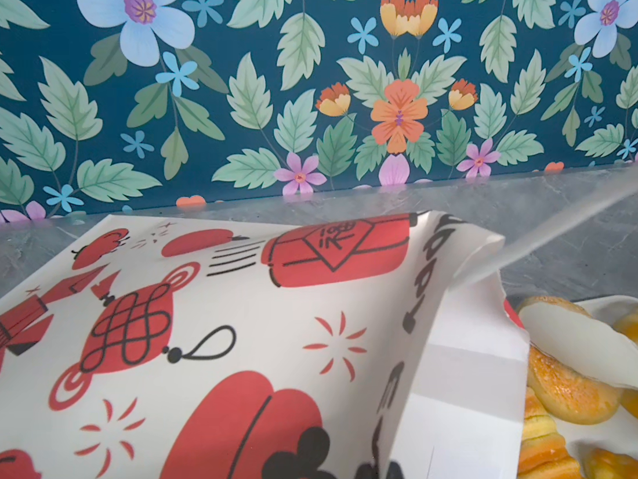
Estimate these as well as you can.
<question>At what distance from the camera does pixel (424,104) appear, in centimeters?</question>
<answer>46.1 cm</answer>
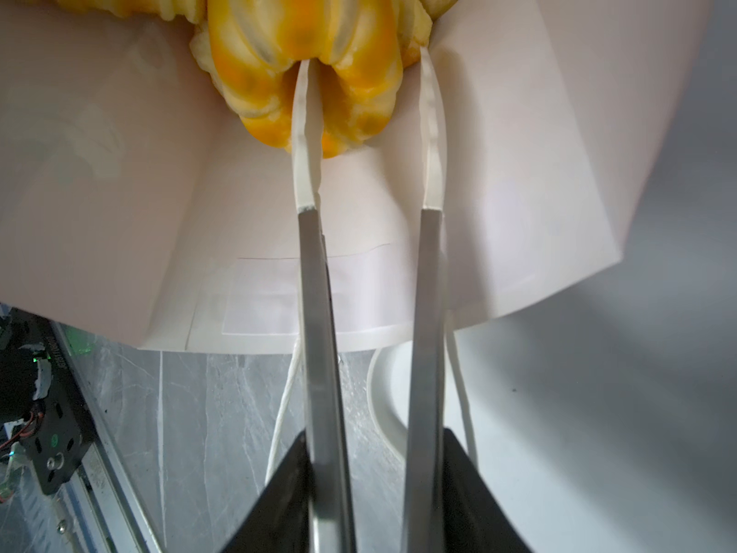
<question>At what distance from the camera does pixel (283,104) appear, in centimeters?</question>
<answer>12.2 cm</answer>
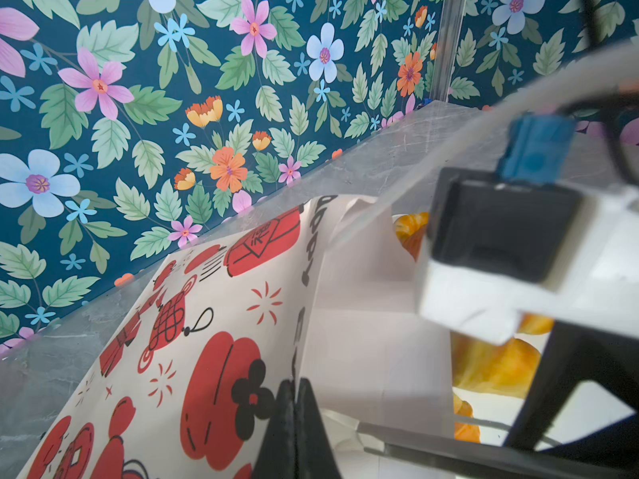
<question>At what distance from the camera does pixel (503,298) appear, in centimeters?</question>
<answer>8.0 cm</answer>
